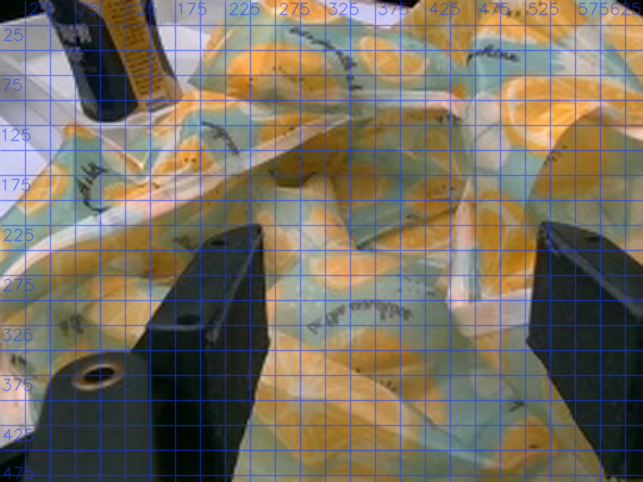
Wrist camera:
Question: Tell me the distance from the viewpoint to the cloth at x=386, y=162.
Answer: 0.284m

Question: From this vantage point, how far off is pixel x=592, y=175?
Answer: 0.164m

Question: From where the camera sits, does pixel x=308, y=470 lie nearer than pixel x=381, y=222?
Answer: Yep

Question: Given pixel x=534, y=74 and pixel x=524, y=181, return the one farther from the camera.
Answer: Pixel x=534, y=74

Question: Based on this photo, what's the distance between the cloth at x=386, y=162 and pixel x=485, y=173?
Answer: 0.149m

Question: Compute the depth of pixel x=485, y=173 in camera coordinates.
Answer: 0.137m

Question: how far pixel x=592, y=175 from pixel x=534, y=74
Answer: 0.039m

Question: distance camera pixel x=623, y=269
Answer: 0.078m

